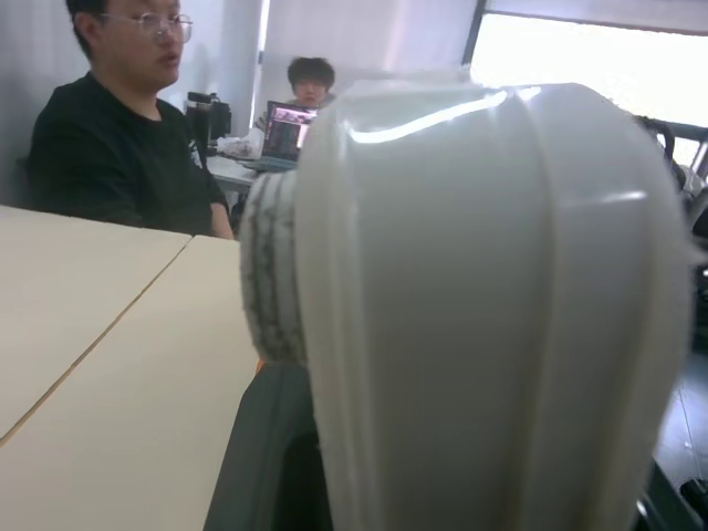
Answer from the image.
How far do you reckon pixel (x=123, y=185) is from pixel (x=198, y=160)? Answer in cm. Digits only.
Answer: 20.2
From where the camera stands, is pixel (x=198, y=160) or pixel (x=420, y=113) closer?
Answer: pixel (x=420, y=113)
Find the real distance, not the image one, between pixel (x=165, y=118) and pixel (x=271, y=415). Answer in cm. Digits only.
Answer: 98.1
